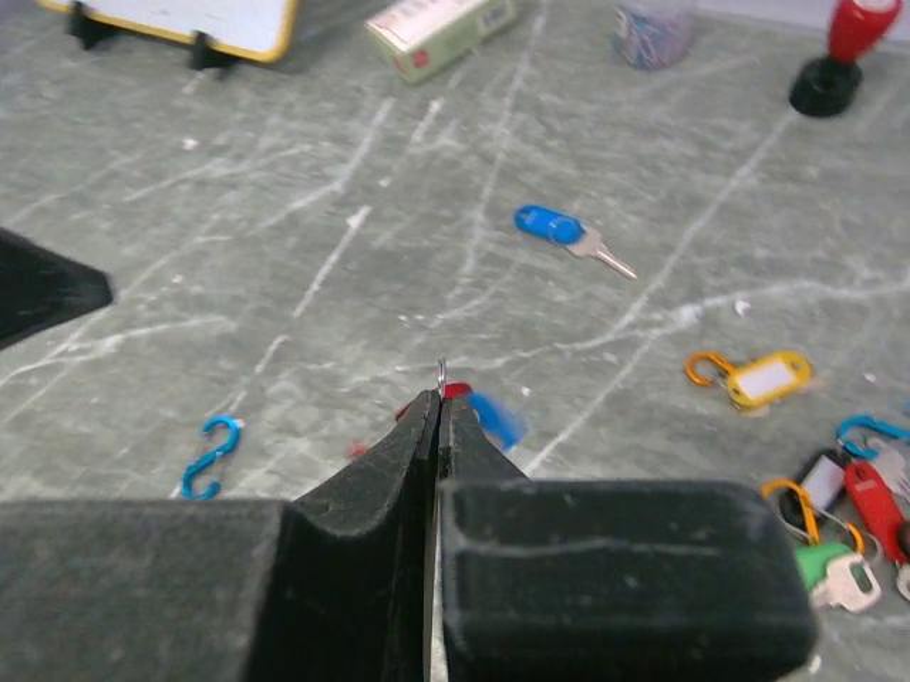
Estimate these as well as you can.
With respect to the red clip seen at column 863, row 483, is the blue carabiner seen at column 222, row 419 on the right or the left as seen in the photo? left
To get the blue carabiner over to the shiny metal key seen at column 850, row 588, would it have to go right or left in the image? right
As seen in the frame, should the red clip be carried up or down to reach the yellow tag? up
